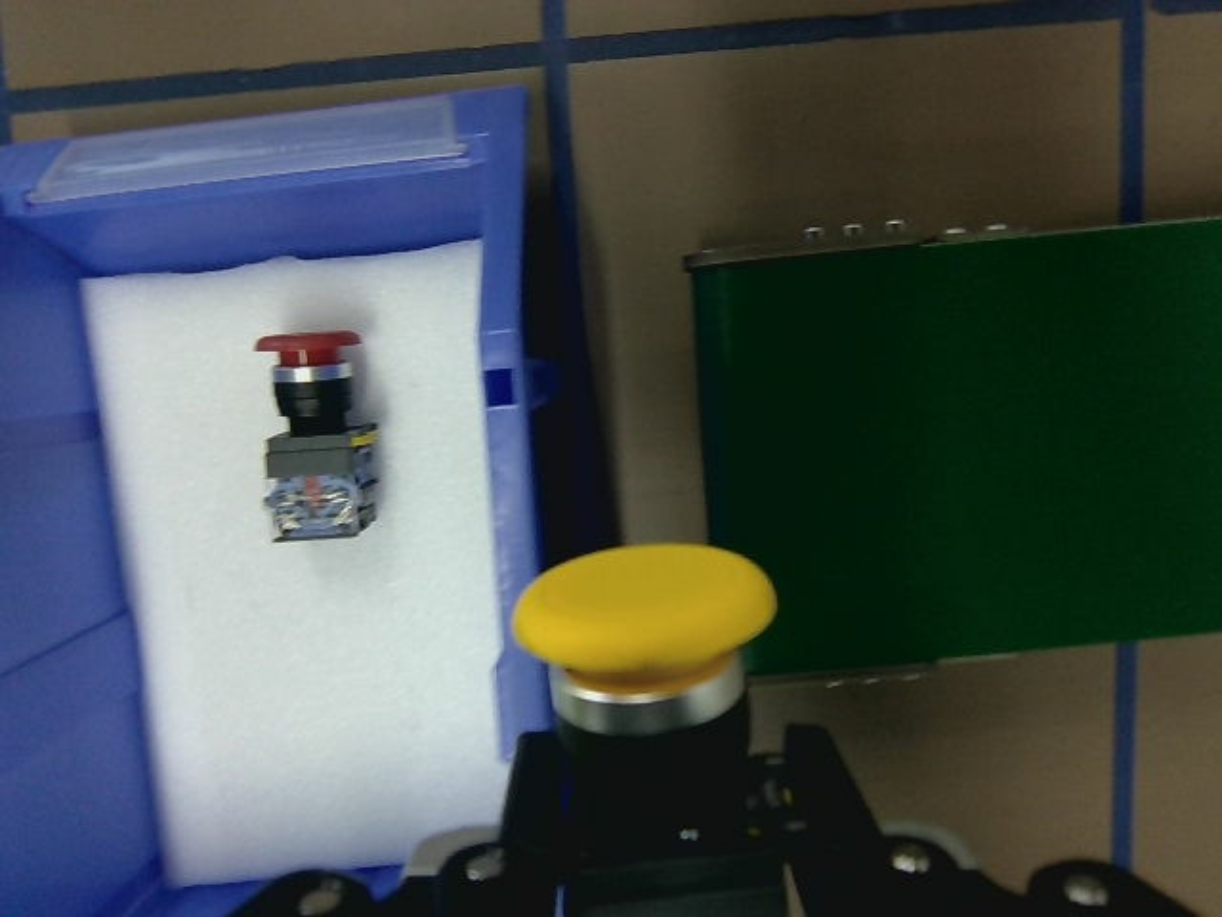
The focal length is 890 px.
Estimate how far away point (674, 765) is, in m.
0.131
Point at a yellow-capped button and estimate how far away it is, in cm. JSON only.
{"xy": [634, 612], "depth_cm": 13.3}
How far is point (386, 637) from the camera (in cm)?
37.2
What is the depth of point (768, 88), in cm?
37.3
